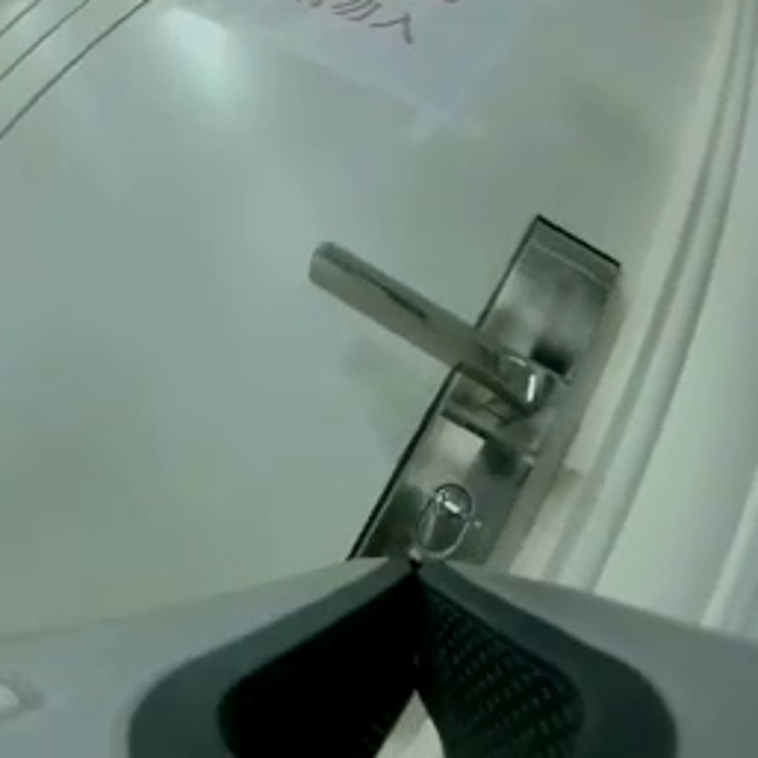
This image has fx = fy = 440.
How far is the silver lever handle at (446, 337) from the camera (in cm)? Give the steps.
Actual size ≈ 12.6 cm
Endpoints: (317, 254), (545, 401)
Apparent size = sqrt((545 - 317)^2 + (401 - 254)^2) = 271 px
Depth = focal length * actual size / apparent size = 440 * 12.6 / 271 = 20.5 cm
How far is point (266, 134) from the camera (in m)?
0.30
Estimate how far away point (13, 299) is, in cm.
24.5
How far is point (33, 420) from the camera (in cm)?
22.7
